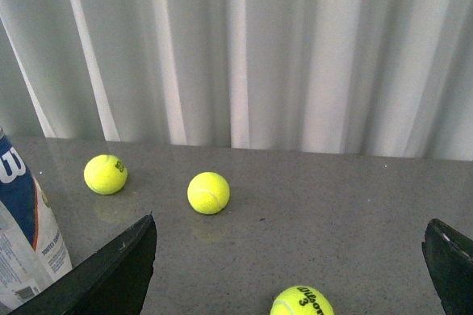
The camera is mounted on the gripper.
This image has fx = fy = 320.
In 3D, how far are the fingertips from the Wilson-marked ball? 25.0 cm.
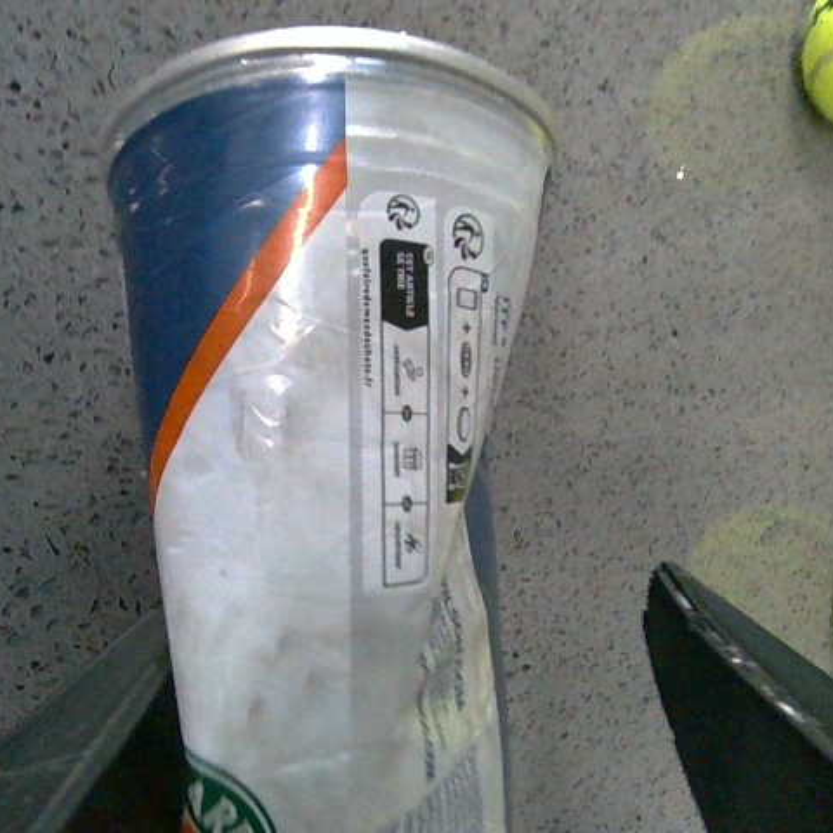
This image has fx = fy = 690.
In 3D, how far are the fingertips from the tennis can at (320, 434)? 4.1 cm.
